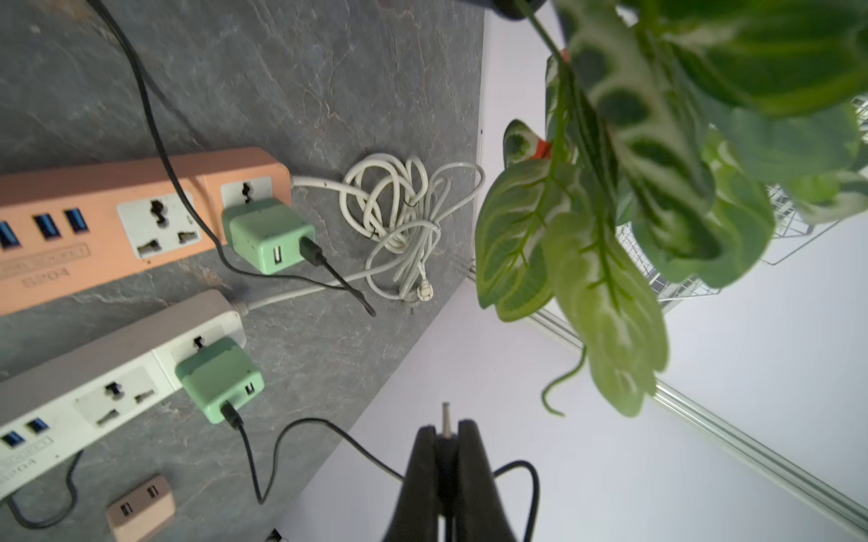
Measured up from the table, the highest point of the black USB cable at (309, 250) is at 9.6cm.
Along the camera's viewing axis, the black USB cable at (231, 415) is 21.6cm out.
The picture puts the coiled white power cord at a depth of 41.1cm.
